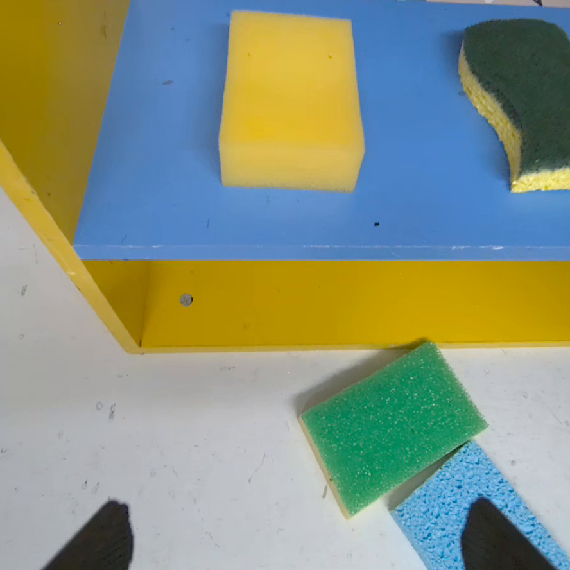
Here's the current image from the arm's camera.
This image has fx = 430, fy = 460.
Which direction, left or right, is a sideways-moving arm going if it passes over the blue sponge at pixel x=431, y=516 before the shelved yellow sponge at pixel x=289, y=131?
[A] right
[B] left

[B] left

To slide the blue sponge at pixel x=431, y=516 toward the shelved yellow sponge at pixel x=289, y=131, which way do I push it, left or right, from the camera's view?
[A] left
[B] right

[A] left

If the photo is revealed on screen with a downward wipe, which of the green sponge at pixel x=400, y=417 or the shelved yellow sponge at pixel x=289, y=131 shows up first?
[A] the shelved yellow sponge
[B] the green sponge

[A] the shelved yellow sponge

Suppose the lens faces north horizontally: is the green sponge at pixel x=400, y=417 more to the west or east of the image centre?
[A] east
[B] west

[A] east

